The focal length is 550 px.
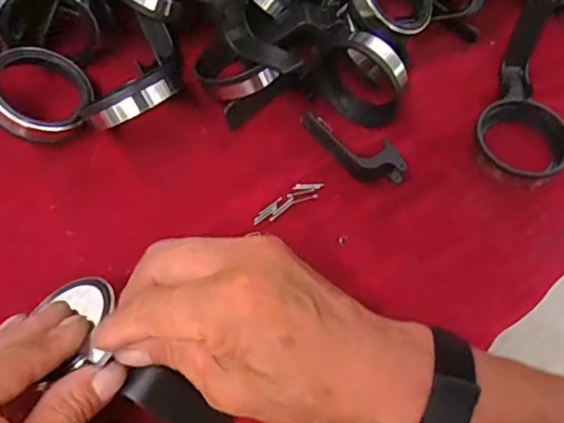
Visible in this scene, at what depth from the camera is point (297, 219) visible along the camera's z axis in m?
0.40

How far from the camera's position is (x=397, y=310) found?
1.215ft

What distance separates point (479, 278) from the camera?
384 mm

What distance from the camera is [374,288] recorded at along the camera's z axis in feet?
1.23

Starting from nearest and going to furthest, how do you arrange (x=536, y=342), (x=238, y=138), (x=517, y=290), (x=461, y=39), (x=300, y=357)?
1. (x=300, y=357)
2. (x=517, y=290)
3. (x=238, y=138)
4. (x=461, y=39)
5. (x=536, y=342)

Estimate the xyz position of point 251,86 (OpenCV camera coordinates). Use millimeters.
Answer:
(-24, -97, 432)

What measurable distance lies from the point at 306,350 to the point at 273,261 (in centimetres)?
4.2

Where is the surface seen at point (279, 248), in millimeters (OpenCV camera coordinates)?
(-1, 18, 263)

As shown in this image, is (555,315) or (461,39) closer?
(461,39)

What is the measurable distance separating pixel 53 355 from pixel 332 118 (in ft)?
0.84

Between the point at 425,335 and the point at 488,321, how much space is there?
119 mm

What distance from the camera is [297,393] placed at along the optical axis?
0.24 metres

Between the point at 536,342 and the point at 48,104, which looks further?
the point at 536,342

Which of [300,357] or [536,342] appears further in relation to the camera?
[536,342]

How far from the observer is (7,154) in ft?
1.34

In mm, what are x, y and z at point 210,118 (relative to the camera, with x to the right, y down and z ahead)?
(-54, -72, 427)

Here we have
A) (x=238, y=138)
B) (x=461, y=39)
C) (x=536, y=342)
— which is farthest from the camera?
(x=536, y=342)

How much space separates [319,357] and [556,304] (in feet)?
3.48

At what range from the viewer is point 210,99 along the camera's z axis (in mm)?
431

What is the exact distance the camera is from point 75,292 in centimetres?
34.6

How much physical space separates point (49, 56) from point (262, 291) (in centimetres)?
28.2

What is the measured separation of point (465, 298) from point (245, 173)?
18.2 centimetres

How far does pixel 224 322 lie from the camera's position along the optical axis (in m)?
0.24
